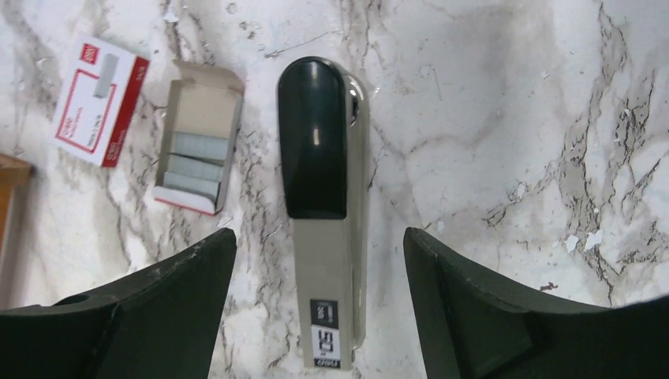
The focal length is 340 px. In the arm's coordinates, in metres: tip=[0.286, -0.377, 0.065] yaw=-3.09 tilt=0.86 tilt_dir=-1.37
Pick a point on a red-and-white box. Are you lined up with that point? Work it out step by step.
Red-and-white box: pixel (105, 75)
Spot straight below the gripper: (320, 236)
Error right in the picture ≈ -0.131 m
Error up in the picture ≈ 0.086 m
Picture right, in the arm's axes = (cos(yaw), sin(yaw)) = (cos(-3.09), sin(-3.09)) = (-0.999, -0.052)
Picture up, in the arm's axes = (-sin(yaw), cos(yaw)) = (0.052, -0.999)
Move = error right × picture right + error up × picture up = -0.131 × (-0.999, -0.052) + 0.086 × (0.052, -0.999) = (0.135, -0.079) m
New position = tip + move = (0.286, -0.377) + (0.135, -0.079) = (0.421, -0.456) m
Length of the move = √(0.135² + (-0.079)²) = 0.156 m
Lined up (within 0.02 m)? 0.156 ≥ 0.02, so no
